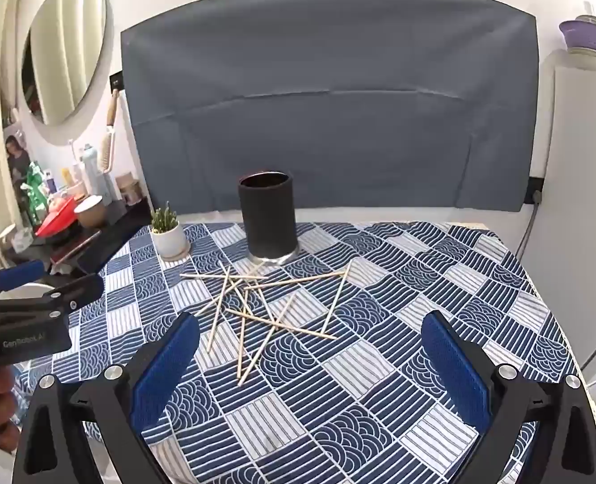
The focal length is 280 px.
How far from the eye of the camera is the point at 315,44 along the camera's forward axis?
509mm

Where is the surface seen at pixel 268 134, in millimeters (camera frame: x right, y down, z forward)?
(-75, -266, 642)

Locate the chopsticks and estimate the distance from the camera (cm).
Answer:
(272, 323), 40.5 cm

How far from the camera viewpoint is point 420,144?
1.977 ft

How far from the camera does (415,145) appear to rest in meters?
0.607

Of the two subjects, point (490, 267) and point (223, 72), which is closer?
point (490, 267)

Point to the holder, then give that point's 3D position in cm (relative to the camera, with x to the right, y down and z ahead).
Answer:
[268,219], at (-5.5, -4.1, 50.7)

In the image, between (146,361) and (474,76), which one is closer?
(146,361)

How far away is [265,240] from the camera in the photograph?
53.0 cm

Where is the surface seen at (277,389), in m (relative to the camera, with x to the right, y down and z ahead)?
(-0.027, 0.190, 0.318)

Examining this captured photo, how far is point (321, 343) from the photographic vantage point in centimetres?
37.8

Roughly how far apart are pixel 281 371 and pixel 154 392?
0.300m

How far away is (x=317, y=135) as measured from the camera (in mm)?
629

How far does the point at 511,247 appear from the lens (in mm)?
712

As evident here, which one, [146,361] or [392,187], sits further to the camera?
[392,187]

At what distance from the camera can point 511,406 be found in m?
0.048

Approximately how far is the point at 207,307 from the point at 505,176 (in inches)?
31.98

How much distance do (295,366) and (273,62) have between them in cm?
62.2

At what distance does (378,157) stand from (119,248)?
74.1 centimetres
